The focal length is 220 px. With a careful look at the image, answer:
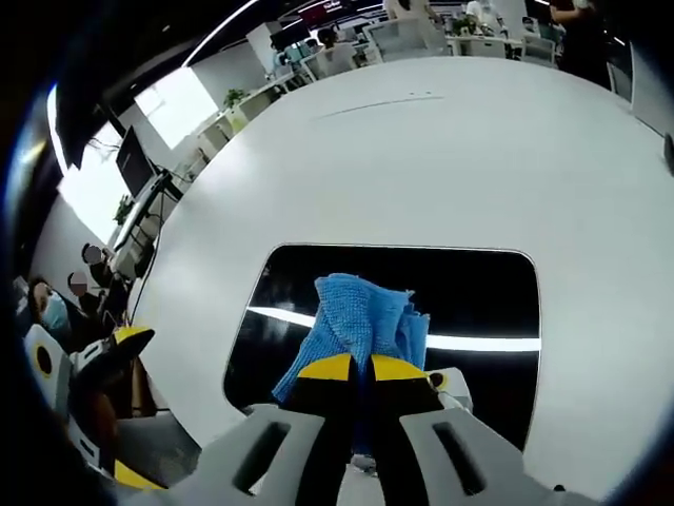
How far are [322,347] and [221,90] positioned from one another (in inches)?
211.01

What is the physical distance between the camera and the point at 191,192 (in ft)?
1.769

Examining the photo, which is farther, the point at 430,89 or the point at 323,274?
the point at 430,89

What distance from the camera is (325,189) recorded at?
251 mm

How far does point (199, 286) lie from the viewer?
24.7 cm

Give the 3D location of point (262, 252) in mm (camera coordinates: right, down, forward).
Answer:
(-94, -4, 230)

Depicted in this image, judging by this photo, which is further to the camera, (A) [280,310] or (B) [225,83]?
(B) [225,83]

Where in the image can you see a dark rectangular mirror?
[474, 290]

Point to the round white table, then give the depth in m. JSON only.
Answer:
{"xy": [422, 149], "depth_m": 0.234}

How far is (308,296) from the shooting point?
173 millimetres

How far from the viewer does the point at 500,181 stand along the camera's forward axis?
0.169 m

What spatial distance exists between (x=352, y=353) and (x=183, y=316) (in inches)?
10.20

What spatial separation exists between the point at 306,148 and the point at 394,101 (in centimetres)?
20.2

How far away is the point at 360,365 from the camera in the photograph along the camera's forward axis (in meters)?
0.099

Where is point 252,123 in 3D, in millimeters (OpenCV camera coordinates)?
(-403, -553, 745)

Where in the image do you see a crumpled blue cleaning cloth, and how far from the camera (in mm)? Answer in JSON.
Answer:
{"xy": [362, 322], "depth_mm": 111}

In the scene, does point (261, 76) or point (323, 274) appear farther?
point (261, 76)

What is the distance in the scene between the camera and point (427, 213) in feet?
0.590

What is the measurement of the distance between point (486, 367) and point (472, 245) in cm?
8.9

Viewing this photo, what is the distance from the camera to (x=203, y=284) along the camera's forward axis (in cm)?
24.6
